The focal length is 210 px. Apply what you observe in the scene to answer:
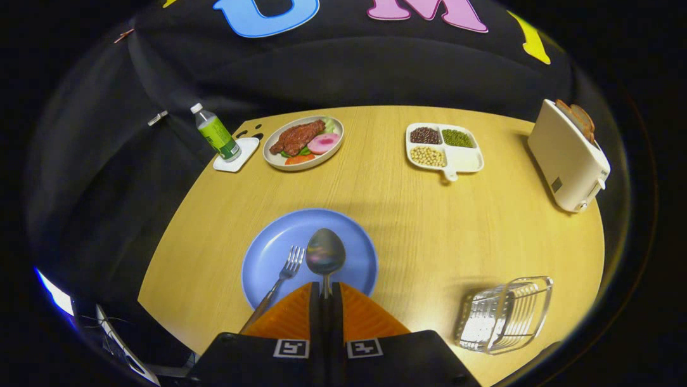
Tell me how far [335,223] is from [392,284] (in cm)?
13.3

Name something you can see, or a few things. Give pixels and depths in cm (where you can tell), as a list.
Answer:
- fork (284,275): 27.1 cm
- table (412,221): 30.4 cm
- blue plate (265,255): 29.6 cm
- wire cutlery holder (506,314)
- spoon (325,254)

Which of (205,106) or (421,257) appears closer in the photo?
(421,257)

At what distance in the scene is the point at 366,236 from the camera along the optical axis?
0.900 feet

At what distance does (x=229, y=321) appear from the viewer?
23.5 cm

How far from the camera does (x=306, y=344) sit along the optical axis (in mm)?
59

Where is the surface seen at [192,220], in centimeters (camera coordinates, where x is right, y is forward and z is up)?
(-36.9, 41.1, -7.2)

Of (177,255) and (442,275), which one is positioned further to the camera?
(177,255)

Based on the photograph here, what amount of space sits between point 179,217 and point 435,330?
2.056 feet

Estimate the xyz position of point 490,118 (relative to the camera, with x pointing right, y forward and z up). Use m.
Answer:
(0.413, 0.438, 0.243)

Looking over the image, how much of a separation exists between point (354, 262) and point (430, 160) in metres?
0.252

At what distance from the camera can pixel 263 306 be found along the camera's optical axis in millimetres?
223

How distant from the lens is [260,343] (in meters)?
0.056

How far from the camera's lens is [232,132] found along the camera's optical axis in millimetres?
746

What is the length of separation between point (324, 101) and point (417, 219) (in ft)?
1.736

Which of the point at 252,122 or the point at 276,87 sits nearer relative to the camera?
the point at 276,87

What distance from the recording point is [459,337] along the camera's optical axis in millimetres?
161

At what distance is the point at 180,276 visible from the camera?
0.310m
